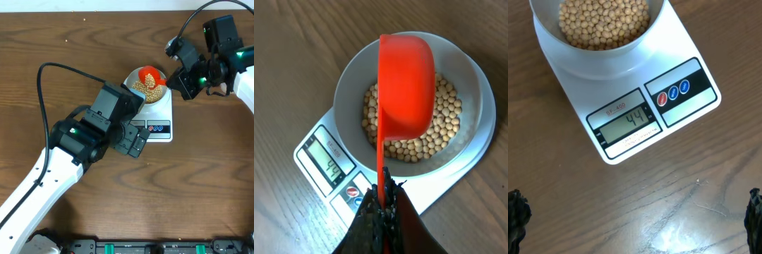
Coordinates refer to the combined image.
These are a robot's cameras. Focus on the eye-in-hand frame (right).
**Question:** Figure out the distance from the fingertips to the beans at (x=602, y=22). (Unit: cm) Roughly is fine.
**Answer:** 19

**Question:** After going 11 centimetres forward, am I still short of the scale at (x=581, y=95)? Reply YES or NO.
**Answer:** YES.

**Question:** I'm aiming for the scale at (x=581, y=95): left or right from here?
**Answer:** left

